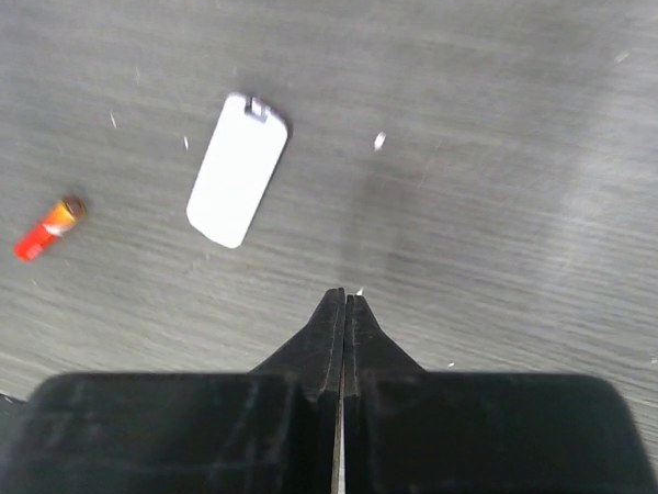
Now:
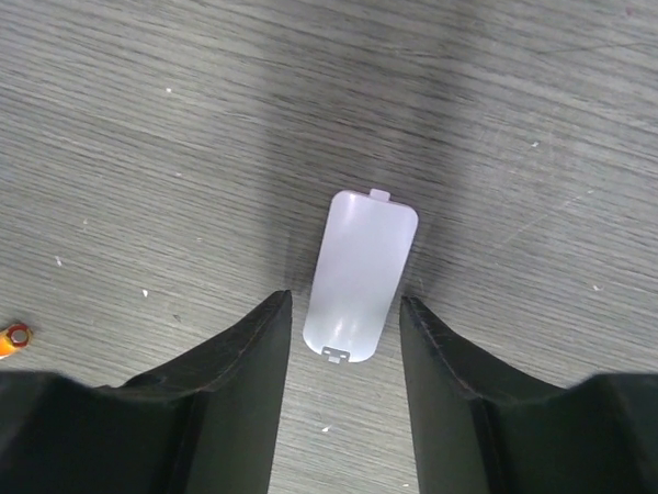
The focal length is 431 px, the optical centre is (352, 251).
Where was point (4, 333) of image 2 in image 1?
[62, 201]
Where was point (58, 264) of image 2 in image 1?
[113, 125]
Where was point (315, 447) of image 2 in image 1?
hidden
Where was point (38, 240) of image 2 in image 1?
[99, 102]
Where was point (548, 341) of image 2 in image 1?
[581, 135]
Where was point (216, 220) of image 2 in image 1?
[250, 47]
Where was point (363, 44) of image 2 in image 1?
out of view
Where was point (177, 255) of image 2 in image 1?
[215, 94]
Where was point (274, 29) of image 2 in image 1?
out of view
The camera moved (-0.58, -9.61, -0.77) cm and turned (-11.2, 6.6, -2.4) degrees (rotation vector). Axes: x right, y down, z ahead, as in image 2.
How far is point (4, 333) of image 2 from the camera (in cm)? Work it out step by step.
Match in image 1: (62, 201)
Lens distortion: small
Without the rotation = (62, 201) rotated by (11.2, -6.6, 2.4) degrees = (-29, 88)
Shift in y = 88 - 333 = -245 px
Pixels from centre = 88 - 251 = -163 px
Depth = (focal length * move down - pixels from centre * move ahead) / shift = (431 * (-9.61) - (-163) * (-0.77)) / (-245) = (-4141.91 - 125.51) / (-245) = -4267.42 / (-245) = 17.4 cm
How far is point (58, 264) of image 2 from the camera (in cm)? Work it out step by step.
Match in image 1: (113, 125)
Lens distortion: small
Without the rotation = (113, 125) rotated by (11.2, -6.6, 2.4) degrees = (26, -1)
Shift in y = -1 - 264 = -265 px
Pixels from centre = -1 - 251 = -252 px
Depth = (focal length * move down - pixels from centre * move ahead) / shift = (431 * (-9.61) - (-252) * (-0.77)) / (-265) = (-4141.91 - 194.04) / (-265) = -4335.95 / (-265) = 16.4 cm
